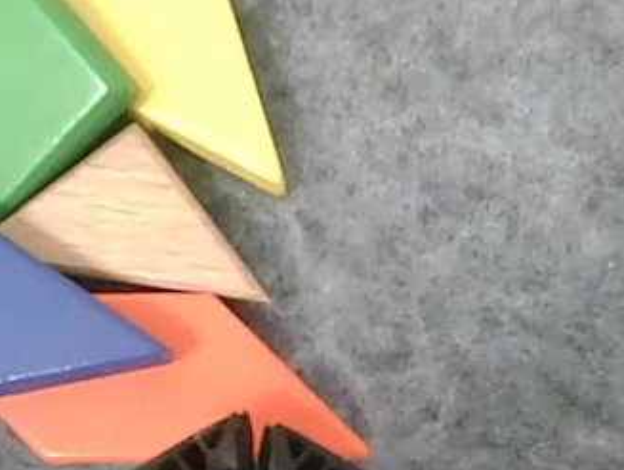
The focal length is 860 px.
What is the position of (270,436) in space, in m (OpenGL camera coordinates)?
(-0.006, -0.028, -0.117)

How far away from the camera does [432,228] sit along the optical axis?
0.457ft

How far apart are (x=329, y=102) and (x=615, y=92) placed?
0.151ft

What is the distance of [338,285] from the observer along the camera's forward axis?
0.451 ft

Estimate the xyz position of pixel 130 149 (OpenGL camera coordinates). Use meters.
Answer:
(-0.027, 0.013, -0.130)

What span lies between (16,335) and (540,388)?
0.079 meters

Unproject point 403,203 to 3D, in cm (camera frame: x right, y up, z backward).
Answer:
(1.5, 0.5, -14.0)

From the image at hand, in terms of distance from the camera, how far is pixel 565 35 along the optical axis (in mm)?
145

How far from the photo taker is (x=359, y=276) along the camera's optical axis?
0.138 metres

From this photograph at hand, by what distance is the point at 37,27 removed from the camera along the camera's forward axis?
0.126 meters

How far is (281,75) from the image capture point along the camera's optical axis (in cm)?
14.3

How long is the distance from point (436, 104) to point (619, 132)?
30mm

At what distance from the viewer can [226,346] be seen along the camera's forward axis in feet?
0.425

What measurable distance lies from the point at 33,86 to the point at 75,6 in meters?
0.018

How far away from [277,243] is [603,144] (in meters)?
0.055

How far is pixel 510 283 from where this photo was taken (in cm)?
13.8

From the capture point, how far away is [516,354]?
0.445 feet

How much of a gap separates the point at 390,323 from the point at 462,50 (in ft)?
0.152
